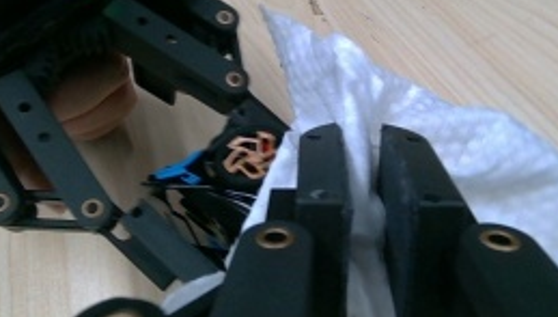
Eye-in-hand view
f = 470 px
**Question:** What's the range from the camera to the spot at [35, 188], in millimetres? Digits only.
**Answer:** 150

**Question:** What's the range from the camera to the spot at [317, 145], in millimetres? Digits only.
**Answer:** 89

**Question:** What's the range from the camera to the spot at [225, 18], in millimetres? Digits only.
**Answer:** 157

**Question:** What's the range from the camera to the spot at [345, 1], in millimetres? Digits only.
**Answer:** 279

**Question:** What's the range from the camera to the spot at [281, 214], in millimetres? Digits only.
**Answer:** 81

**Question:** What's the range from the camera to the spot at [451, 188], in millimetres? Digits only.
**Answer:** 73

